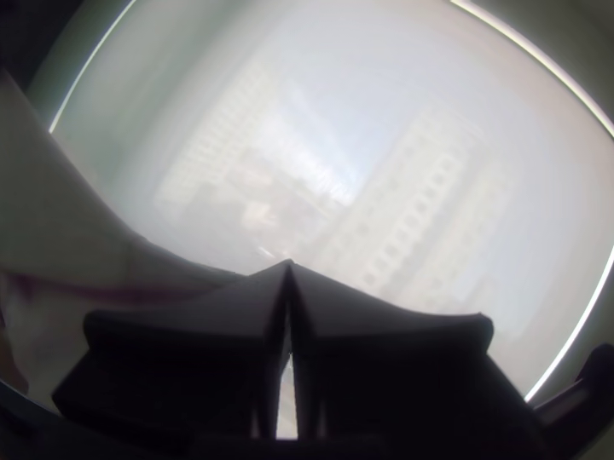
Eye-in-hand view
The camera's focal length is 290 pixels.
> What is the depth value of the point at x=155, y=100? Round it.
about 72 cm
> Which is further off, the point at x=76, y=40 or the point at x=256, y=137?
the point at x=76, y=40
> How far away does the point at x=254, y=170 sit from the point where this was shot? Round it.
about 67 cm
> quick q: the point at x=271, y=184 under 40 cm from the cam? Yes or no?
no
> distance from camera to the point at x=517, y=337? Round it.
about 56 cm
> Estimate how far from the lens the point at x=149, y=115 is. Round it.
about 72 cm
> Quick check: how far is the point at x=271, y=184 from the point at x=256, y=137? Round it.
about 12 cm
